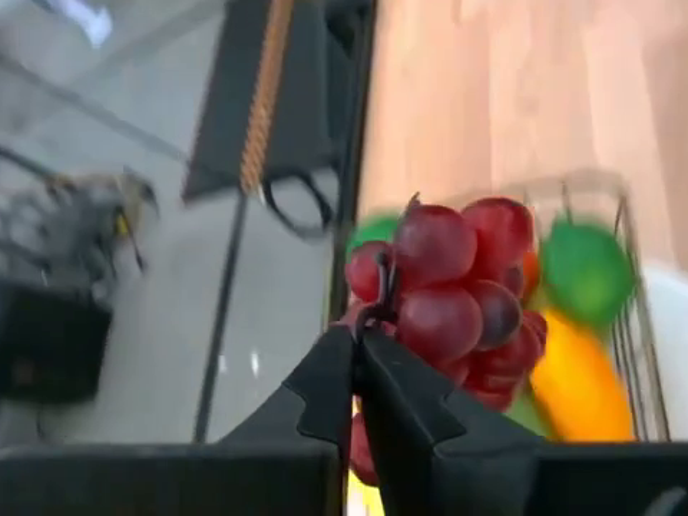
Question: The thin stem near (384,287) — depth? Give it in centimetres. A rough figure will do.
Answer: 11 cm.

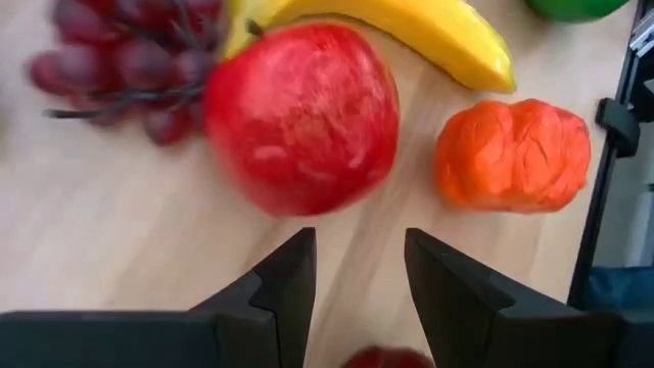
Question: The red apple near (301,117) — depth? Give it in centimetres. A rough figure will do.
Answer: 11 cm.

